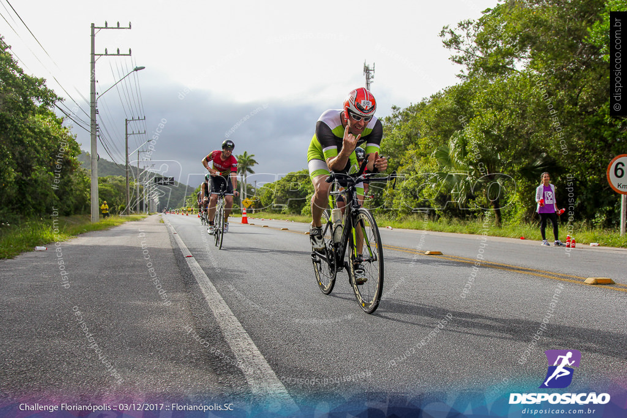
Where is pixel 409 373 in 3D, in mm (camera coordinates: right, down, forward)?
(553, 940, 2482)

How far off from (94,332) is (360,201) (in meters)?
2.58

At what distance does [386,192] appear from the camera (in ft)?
93.7

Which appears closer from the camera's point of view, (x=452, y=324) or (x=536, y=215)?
(x=452, y=324)

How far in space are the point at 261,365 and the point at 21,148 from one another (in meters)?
13.7

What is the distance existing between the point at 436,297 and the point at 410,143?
117 ft

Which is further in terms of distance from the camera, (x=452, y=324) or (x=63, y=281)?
(x=63, y=281)

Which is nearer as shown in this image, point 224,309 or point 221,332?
point 221,332

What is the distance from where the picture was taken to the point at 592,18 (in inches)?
617

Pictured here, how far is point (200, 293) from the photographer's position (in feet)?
15.4

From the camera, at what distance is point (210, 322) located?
3537mm

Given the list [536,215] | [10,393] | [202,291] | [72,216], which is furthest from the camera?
[72,216]

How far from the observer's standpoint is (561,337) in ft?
10.1

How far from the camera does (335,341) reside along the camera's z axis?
3.04 meters

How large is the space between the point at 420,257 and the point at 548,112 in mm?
10960

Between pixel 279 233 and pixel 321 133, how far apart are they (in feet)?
36.9

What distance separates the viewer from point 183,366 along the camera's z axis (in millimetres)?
2586

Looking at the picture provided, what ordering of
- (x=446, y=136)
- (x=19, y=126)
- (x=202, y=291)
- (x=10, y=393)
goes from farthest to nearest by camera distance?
(x=446, y=136), (x=19, y=126), (x=202, y=291), (x=10, y=393)

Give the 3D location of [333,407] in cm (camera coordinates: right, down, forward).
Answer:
(10, 97, 211)

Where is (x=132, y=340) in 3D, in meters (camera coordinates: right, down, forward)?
(-1.28, 0.93, 3.06)

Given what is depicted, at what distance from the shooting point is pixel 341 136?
4633 millimetres

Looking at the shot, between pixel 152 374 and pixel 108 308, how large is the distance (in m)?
1.85

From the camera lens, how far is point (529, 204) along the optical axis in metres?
18.3
